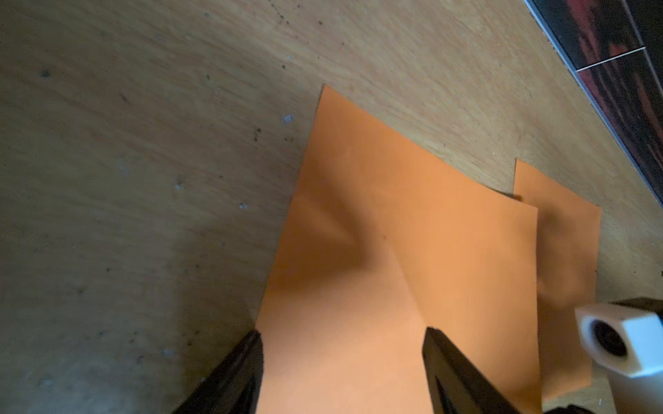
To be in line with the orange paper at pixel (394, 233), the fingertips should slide 3.2 centimeters right.
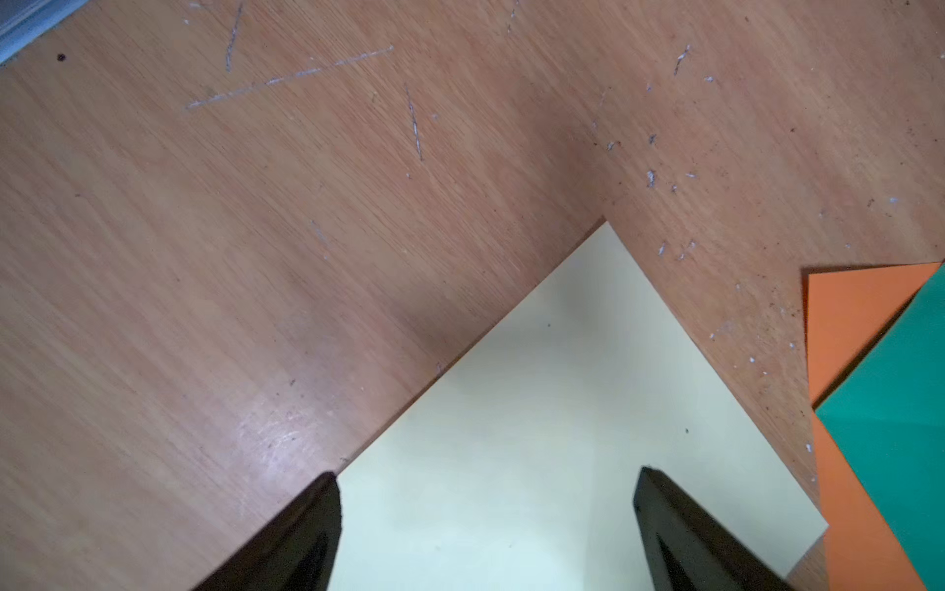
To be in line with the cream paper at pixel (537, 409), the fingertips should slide 2.5 centimeters right.
